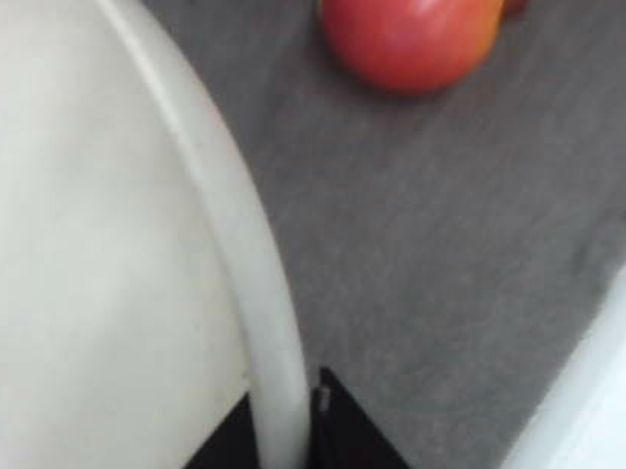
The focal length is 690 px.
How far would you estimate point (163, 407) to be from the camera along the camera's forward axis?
0.15m

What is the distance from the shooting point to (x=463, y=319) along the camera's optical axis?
32.7cm

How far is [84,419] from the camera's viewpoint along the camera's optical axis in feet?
0.56

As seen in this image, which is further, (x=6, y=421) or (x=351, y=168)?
(x=351, y=168)

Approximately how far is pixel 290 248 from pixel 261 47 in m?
0.11

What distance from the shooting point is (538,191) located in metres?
0.33

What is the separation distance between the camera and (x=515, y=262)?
32.5 cm

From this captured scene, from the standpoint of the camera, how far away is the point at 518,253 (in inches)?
12.79

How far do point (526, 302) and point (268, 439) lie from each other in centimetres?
24.9

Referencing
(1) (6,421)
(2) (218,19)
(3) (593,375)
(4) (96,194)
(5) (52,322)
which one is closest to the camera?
(4) (96,194)

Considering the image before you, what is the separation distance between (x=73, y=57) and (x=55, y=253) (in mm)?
50

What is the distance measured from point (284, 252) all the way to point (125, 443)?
0.653 feet

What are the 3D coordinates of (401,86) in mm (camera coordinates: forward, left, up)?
(312, -40, 67)

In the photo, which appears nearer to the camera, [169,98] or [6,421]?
[169,98]

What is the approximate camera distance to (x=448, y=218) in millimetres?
334

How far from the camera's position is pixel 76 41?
5.55 inches

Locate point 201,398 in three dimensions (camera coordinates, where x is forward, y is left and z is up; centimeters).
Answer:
(13.9, 2.2, -3.3)

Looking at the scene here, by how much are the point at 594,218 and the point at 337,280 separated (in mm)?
122

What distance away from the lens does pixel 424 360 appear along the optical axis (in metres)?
0.33

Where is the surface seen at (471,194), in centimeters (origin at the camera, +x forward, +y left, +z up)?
(33.3, -7.6, 1.9)

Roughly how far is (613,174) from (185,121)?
27.6 centimetres

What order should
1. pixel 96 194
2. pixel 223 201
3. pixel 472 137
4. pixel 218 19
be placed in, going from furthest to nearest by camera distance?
pixel 218 19 > pixel 472 137 > pixel 96 194 > pixel 223 201

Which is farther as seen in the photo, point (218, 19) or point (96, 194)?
point (218, 19)
